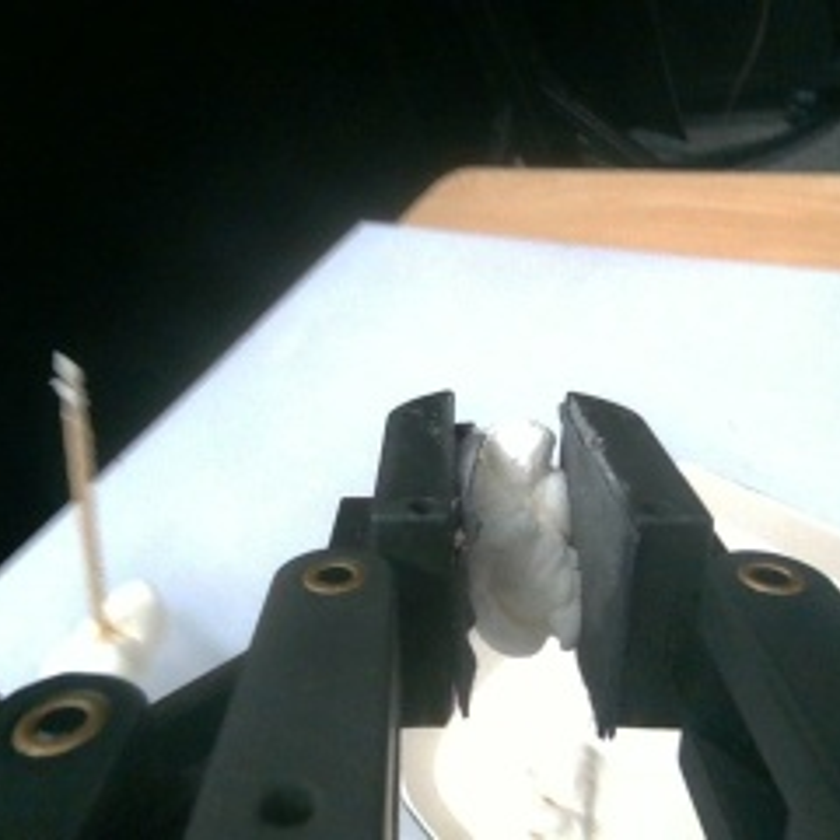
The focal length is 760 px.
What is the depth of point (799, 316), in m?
0.323
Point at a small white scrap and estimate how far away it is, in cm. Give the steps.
Pixel: (519, 551)
Edges: (502, 425), (534, 653)
Apparent span = √((534 - 502)² + (653 - 425)²) = 230 px
Actual span ≈ 3.0 cm
Distance from the camera = focal length · actual span / apparent span = 760 · 3.0 / 230 = 9.9 cm
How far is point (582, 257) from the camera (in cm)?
42.4
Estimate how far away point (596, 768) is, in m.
0.233
